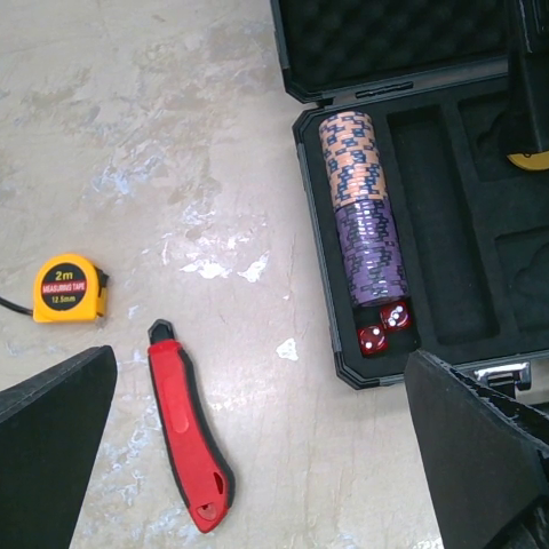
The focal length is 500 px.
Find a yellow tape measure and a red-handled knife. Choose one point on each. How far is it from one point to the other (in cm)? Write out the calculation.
Yellow tape measure: pixel (70, 280), depth ~ 40.2 cm
Red-handled knife: pixel (201, 471), depth ~ 35.9 cm
Gap in the image plane ~ 18.0 cm
Depth gap = 40.2 - 35.9 = 4.3 cm
Distance = sqrt(gap in the image plane**2 + depth gap**2) = sqrt(18.0**2 + 4.3**2) = 18.5 cm
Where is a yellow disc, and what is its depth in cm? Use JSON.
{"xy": [532, 165], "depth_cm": 34.5}
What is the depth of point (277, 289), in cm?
40.2
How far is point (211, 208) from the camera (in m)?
0.424
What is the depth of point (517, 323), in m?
0.332
